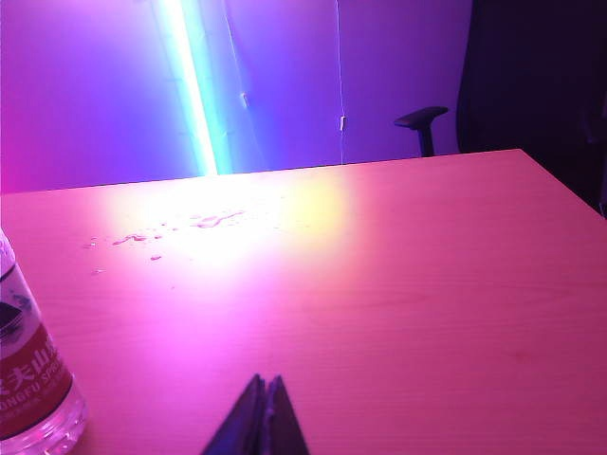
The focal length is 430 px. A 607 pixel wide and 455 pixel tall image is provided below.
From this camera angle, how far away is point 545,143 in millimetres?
1296

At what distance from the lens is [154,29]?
5.520 ft

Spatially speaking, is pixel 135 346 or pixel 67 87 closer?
pixel 135 346

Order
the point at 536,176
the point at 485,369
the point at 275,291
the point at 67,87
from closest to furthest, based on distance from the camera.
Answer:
the point at 485,369 → the point at 275,291 → the point at 536,176 → the point at 67,87

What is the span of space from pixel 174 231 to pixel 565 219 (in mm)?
464

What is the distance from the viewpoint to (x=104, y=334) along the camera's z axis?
0.387 meters

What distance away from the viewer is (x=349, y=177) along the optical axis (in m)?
0.665

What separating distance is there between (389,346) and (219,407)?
0.132 m

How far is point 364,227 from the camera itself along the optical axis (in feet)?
1.678

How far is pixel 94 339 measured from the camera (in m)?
0.381

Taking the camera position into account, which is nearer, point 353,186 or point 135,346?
point 135,346

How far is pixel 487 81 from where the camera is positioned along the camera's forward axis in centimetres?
139.1

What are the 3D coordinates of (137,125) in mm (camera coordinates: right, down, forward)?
(-740, -433, 1866)

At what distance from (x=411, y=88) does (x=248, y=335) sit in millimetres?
1537

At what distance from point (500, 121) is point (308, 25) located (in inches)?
30.82

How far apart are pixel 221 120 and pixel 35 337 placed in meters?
1.666

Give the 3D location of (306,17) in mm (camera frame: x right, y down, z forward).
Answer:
(-8, -780, 1620)

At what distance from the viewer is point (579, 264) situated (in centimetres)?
39.9

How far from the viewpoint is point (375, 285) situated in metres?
0.405

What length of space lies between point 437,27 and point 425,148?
0.464 metres

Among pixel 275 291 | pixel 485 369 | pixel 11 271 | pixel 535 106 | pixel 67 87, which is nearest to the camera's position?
pixel 11 271

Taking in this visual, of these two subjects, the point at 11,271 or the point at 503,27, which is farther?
the point at 503,27

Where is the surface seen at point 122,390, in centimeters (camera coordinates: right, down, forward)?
(-13.9, 12.2, 32.3)
